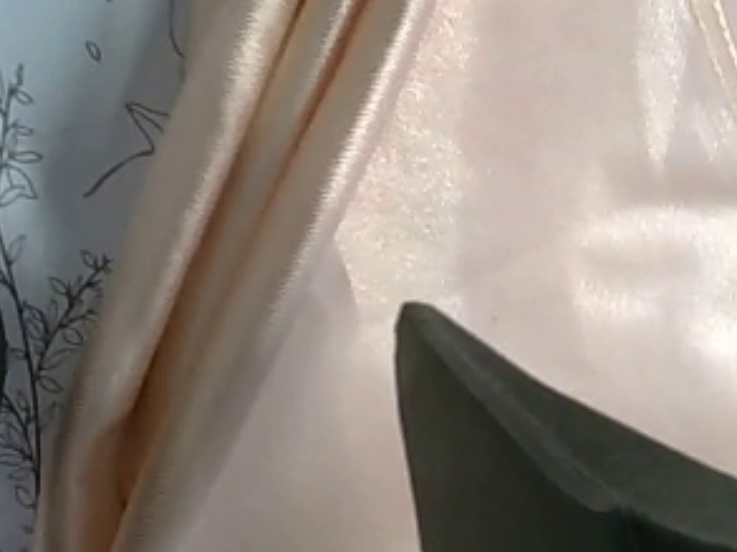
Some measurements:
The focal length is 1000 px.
Query: Say the depth of point <324, 223>. In mm, please.
Result: 155 mm.
Query: Note to self: check how much farther point <690, 276> is from the camera than point <167, 114>. In mm, please.
Result: 56 mm.
Query: Order point <685, 220> and point <458, 54> by distance to the camera: which is closest?
Result: Point <458, 54>.
Query: What's the camera depth reading for point <71, 457>? In mm, please.
Result: 152 mm.
Query: What's the distance from my viewpoint to point <165, 283>? In mm, please.
Result: 152 mm.
Query: If you measured straight from point <458, 54> to point <690, 276> with a ruler, what would you get? In mm, please.
Result: 71 mm.
